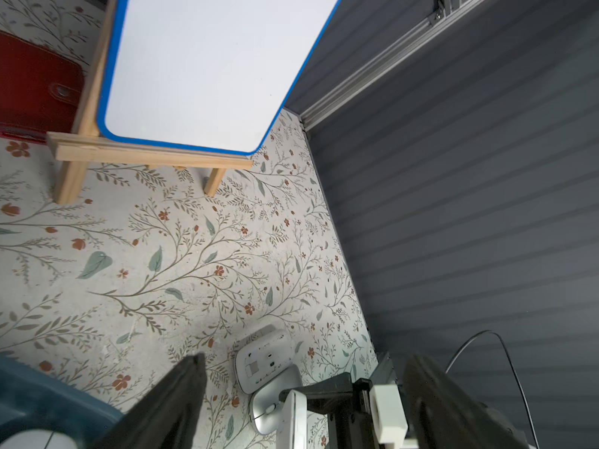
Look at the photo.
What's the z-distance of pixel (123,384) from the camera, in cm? 25.1 cm
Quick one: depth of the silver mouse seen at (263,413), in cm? 34.0 cm
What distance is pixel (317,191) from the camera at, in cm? 71.7 cm
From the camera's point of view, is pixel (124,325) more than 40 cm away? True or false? False
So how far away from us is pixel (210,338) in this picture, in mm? 336 mm
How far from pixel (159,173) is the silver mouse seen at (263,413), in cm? 34.1 cm
